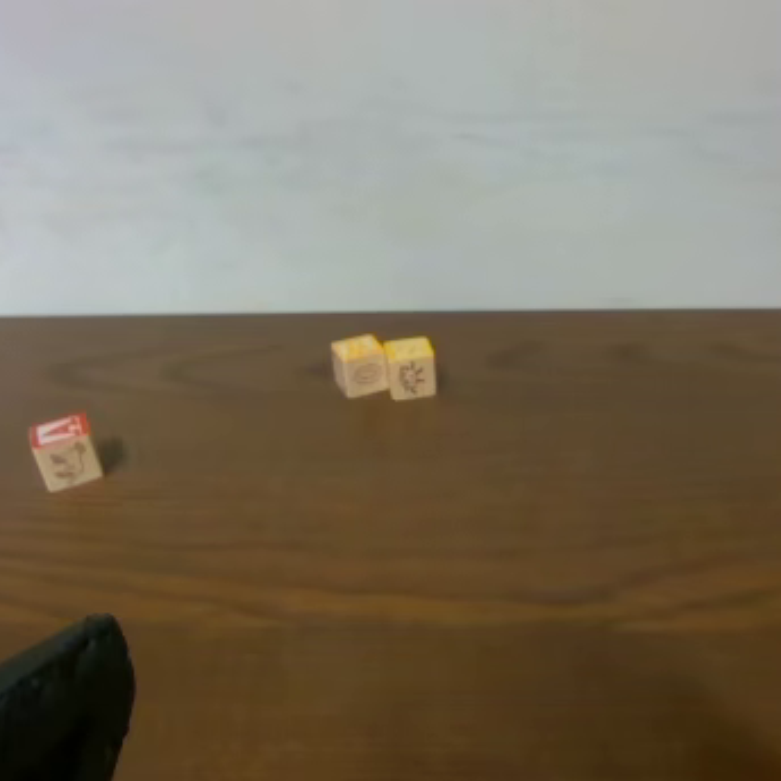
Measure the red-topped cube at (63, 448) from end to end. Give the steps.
True size ≈ 3.8 cm
Opposite edges: (55, 421), (75, 486)
Apparent size = √((75 − 55)² + (486 − 421)²) = 68 px
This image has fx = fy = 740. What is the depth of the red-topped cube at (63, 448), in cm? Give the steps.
Distance from the camera = focal length × true size ÷ apparent size = 740 × 3.8 ÷ 68 = 41.4 cm
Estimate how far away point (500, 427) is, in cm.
46.1
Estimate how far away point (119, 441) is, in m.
0.457
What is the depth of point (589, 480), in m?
0.412
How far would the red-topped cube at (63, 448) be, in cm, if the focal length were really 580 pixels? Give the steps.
Distance from the camera = focal length × true size ÷ apparent size = 580 × 3.8 ÷ 68 = 32.4 cm
